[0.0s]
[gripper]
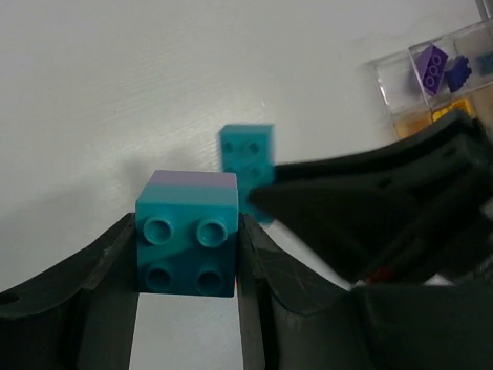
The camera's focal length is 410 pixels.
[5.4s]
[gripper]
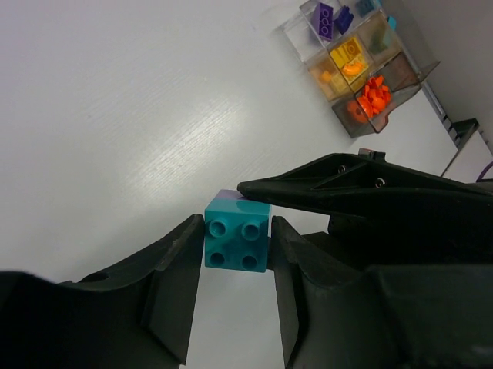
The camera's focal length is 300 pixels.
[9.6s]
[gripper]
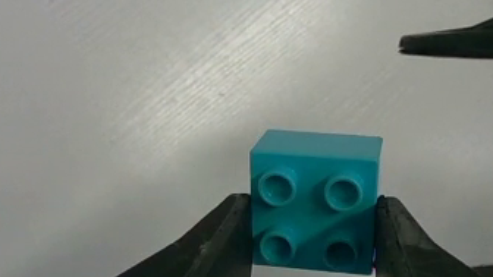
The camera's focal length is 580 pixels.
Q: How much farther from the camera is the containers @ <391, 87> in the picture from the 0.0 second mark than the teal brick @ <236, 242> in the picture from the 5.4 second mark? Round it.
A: 40 centimeters
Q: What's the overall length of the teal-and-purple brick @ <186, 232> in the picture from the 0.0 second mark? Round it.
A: 4 centimeters
